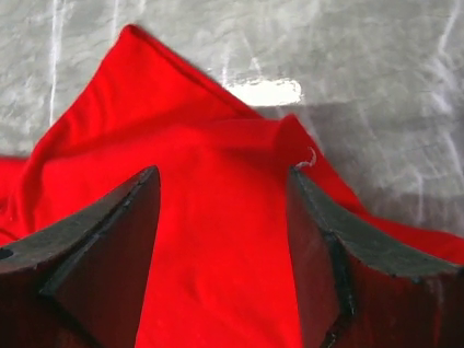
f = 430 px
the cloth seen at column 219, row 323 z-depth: 21.9 cm
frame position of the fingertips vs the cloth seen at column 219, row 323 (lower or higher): higher
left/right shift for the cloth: 0.3 cm left
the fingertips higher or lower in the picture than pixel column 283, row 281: higher
